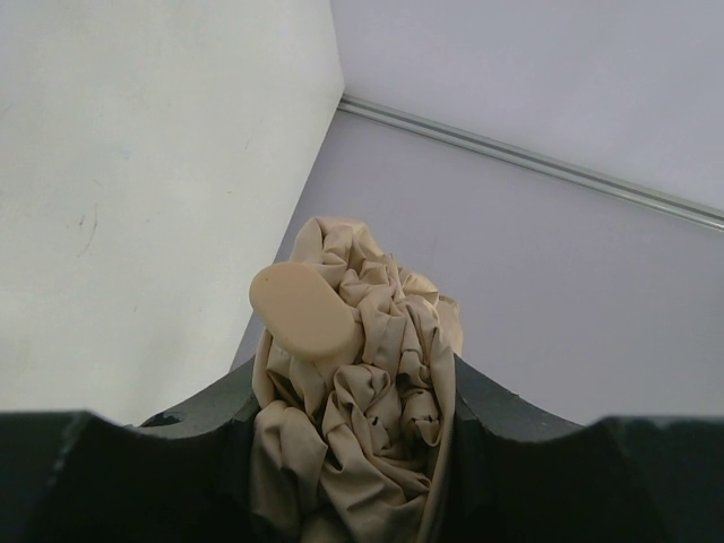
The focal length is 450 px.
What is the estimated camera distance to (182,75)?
1.373 ft

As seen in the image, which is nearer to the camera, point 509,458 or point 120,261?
point 509,458

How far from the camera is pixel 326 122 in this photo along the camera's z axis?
34.50 inches

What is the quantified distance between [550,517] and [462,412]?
1.31 inches

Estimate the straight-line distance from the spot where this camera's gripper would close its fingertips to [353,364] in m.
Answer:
0.06

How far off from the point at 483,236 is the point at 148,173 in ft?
2.14

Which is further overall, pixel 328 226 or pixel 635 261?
pixel 635 261

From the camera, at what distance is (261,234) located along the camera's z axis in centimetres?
75.9

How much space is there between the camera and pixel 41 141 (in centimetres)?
30.3

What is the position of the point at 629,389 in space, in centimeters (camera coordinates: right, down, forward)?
(50.0, 21.0, 83.3)

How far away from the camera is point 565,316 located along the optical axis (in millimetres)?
861

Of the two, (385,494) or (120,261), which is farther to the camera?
(120,261)

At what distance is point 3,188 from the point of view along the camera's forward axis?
0.29 m

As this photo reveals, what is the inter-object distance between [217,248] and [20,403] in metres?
0.30

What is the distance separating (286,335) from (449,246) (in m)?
0.83

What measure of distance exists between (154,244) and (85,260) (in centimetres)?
9.3

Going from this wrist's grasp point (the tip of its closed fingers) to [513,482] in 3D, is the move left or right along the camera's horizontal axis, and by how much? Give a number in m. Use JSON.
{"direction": "right", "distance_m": 0.022}

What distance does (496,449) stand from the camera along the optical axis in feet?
0.22

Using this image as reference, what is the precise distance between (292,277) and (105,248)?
382mm

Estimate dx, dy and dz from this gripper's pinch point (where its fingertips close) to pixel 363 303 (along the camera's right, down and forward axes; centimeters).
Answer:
(0.1, -1.2, -5.5)

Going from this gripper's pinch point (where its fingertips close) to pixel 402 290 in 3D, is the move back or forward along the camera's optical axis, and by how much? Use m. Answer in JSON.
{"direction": "back", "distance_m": 0.044}

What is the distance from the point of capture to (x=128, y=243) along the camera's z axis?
1.412ft

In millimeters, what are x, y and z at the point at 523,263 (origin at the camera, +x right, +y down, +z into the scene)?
(314, -32, 883)

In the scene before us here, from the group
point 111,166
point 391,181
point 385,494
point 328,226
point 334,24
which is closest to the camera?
point 385,494

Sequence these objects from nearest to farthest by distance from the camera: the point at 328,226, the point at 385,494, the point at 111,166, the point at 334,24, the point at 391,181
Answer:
the point at 385,494
the point at 328,226
the point at 111,166
the point at 334,24
the point at 391,181

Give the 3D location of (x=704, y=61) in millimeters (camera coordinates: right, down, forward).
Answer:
(423, -272, 550)

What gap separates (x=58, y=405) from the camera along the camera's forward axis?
0.41m
